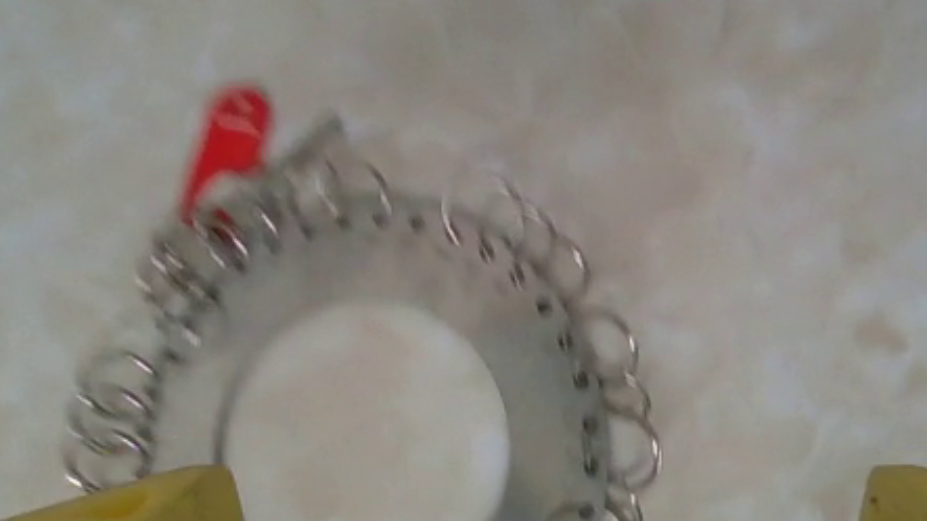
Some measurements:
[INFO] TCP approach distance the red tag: 0.177 metres
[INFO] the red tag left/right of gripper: Left
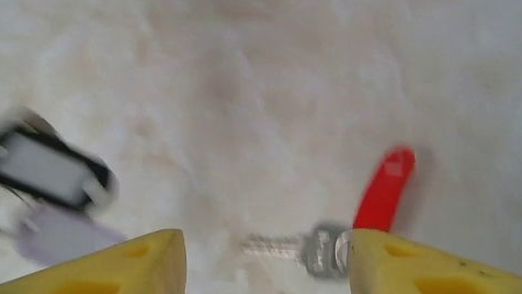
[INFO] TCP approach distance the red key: 0.075 metres
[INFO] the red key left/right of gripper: Right
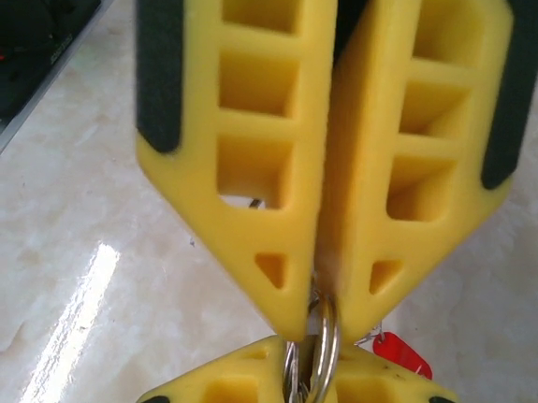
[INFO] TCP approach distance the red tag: 0.125 metres
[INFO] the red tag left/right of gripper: Right
